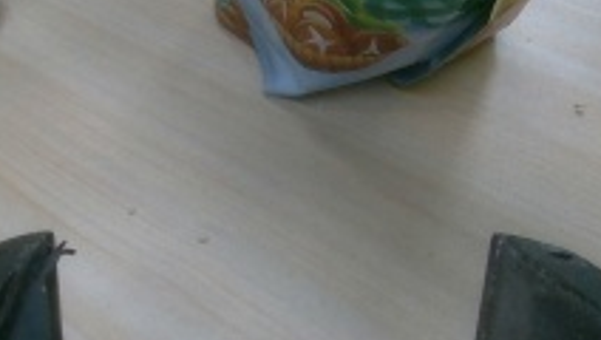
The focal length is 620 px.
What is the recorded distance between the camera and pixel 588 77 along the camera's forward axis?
0.192m

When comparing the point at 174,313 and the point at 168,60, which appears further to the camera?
the point at 168,60

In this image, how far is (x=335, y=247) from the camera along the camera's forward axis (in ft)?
0.496

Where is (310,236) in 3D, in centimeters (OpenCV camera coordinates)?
(0.2, 1.7, 15.3)

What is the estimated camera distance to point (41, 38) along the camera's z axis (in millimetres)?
193

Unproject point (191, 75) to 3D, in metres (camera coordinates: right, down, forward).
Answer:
(-0.033, -0.028, 0.185)

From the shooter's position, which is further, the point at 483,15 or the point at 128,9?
the point at 128,9

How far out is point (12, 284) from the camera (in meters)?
0.075

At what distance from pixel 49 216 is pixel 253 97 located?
6.7 centimetres

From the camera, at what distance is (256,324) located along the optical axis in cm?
13.7

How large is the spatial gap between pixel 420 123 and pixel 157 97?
75 mm

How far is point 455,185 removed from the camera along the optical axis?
0.541 ft

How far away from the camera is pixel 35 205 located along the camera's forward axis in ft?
0.504

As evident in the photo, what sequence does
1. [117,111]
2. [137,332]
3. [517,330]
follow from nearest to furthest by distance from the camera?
[517,330], [137,332], [117,111]

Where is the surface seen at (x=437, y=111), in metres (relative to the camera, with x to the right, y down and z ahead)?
(0.037, -0.016, 0.181)

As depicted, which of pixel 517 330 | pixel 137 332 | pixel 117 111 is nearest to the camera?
pixel 517 330

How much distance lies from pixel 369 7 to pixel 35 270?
96 mm

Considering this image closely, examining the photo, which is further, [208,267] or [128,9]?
[128,9]

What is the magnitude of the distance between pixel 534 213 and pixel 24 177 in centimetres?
13.2

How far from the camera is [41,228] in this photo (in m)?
0.150

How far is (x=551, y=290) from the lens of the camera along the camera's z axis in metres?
0.084

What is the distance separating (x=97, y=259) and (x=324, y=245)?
2.19 inches
